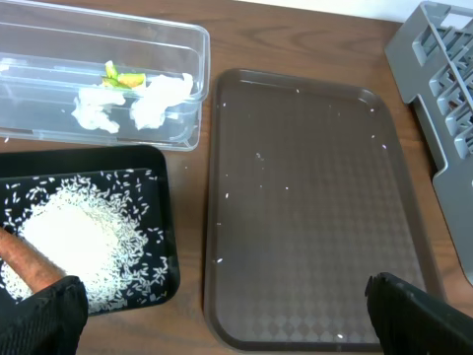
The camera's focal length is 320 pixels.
1. Camera distance of the carrot stick at <37, 271> in centimeters?
Roughly 32.0 cm from the viewpoint.
2. Determine the left-right offset of the carrot stick at <37, 271> from the fingertips. Answer in centimeters.
About 18.8 cm to the left, I think.
